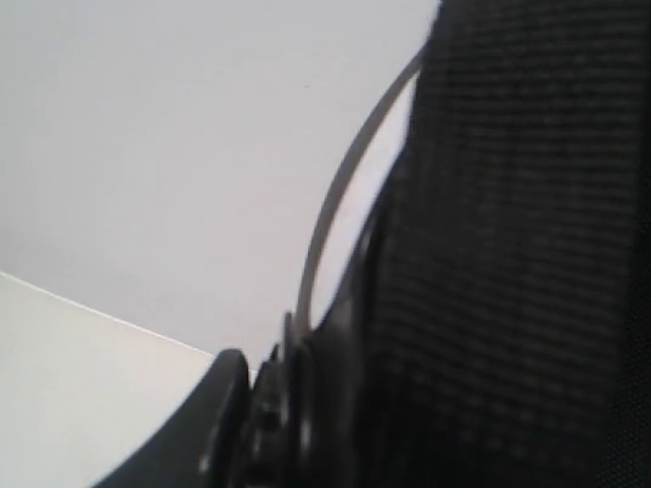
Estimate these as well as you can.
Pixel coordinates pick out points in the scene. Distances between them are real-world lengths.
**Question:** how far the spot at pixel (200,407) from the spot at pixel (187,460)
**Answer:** 1.5 centimeters

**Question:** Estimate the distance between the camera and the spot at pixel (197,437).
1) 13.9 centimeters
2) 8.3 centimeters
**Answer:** 2)

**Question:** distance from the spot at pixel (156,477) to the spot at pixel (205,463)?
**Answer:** 0.6 centimeters

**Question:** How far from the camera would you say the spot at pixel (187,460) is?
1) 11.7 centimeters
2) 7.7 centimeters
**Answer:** 2)

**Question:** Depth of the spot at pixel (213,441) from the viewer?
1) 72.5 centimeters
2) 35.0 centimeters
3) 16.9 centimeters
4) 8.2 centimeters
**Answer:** 4)

